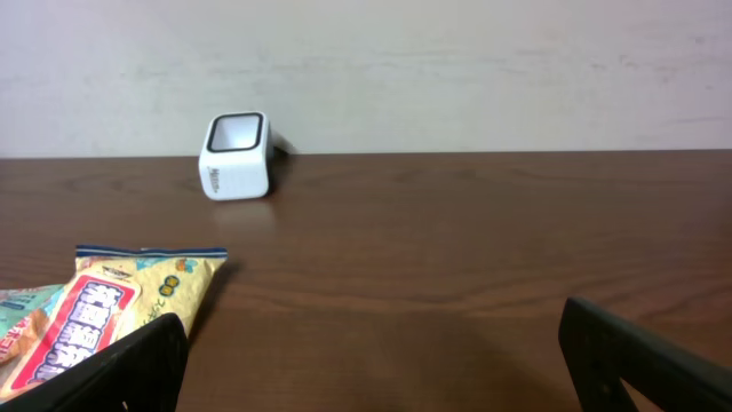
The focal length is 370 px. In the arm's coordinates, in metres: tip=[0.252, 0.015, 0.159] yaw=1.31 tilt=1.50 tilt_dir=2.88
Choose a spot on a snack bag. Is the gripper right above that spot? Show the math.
Snack bag: at (109, 309)
Where the gripper would land: below the image
Error right in the image ≈ -0.203 m
Error up in the image ≈ 0.144 m
Image right, in the arm's axes = (cos(yaw), sin(yaw)) = (cos(1.31), sin(1.31)) = (0.258, 0.966)
Image up, in the arm's axes = (-sin(yaw), cos(yaw)) = (-0.966, 0.258)
Move = error right × image right + error up × image up = -0.203 × (0.258, 0.966) + 0.144 × (-0.966, 0.258) = (-0.191, -0.159) m
New position = tip + move = (0.252, 0.015) + (-0.191, -0.159) = (0.061, -0.144) m
Length of the move = √((-0.191)² + (-0.159)²) = 0.249 m
Lined up (within 0.02 m)? 0.249 ≥ 0.02, so no
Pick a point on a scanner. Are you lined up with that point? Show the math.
Scanner: at (237, 157)
Where the gripper would land: below the image
Error right in the image ≈ -0.165 m
Error up in the image ≈ 0.375 m
Image right, in the arm's axes = (cos(yaw), sin(yaw)) = (cos(1.31), sin(1.31)) = (0.258, 0.966)
Image up, in the arm's axes = (-sin(yaw), cos(yaw)) = (-0.966, 0.258)
Move = error right × image right + error up × image up = -0.165 × (0.258, 0.966) + 0.375 × (-0.966, 0.258) = (-0.405, -0.063) m
New position = tip + move = (0.252, 0.015) + (-0.405, -0.063) = (-0.153, -0.048) m
Length of the move = √((-0.405)² + (-0.063)²) = 0.410 m
Lined up (within 0.02 m)? 0.410 ≥ 0.02, so no
